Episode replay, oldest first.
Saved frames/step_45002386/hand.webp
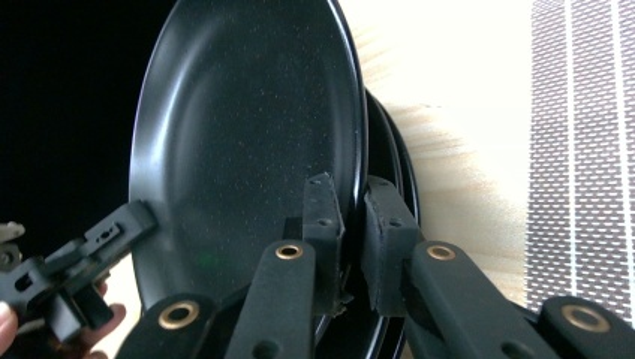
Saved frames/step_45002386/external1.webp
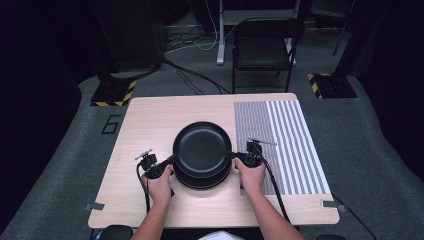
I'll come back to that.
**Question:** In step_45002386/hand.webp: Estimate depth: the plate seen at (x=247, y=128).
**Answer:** Roughly 18.9 centimetres

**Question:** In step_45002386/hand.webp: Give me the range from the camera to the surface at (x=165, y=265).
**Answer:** Roughly 21.3 centimetres

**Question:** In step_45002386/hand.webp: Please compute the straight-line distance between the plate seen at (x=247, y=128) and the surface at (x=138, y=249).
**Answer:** Roughly 12.4 centimetres

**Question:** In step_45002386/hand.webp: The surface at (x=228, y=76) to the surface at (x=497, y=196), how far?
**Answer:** Roughly 16.4 centimetres

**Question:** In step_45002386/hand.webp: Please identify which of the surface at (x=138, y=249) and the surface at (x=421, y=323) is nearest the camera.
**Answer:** The surface at (x=421, y=323)

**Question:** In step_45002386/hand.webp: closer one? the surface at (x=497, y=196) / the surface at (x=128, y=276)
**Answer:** The surface at (x=497, y=196)

